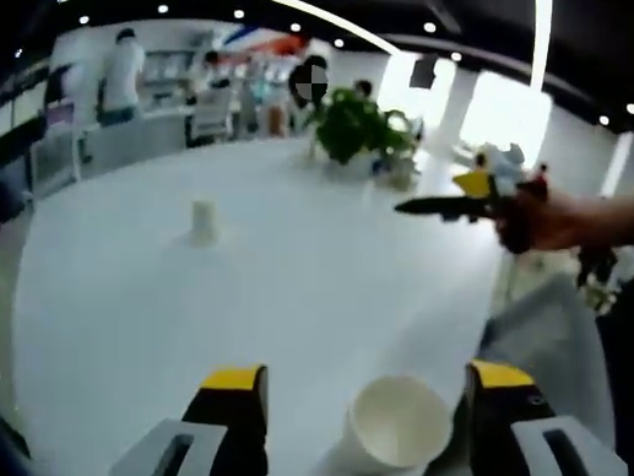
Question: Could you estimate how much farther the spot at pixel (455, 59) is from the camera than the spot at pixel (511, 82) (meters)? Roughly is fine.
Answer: by 0.5 metres

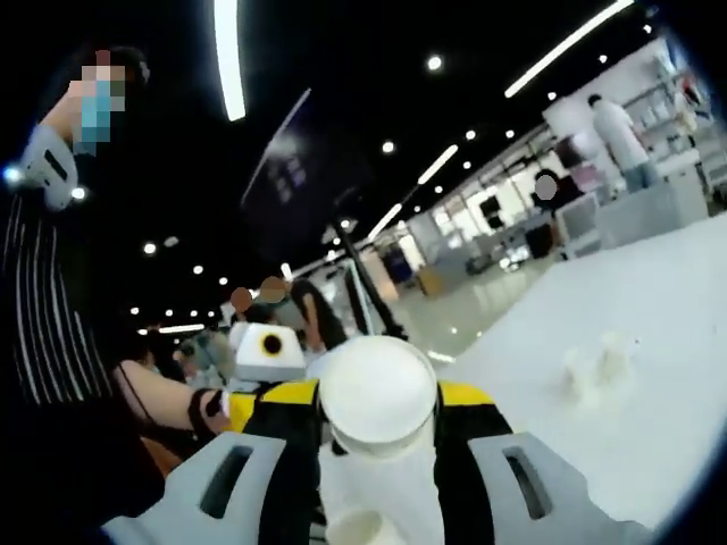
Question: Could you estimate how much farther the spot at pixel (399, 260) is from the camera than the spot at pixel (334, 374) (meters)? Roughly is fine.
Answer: by 5.7 metres

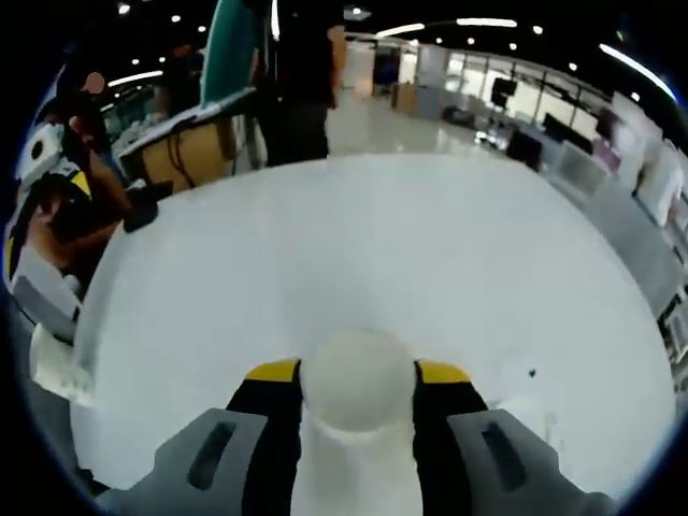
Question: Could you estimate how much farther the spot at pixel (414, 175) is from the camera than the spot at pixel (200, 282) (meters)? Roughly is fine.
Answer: by 0.2 metres

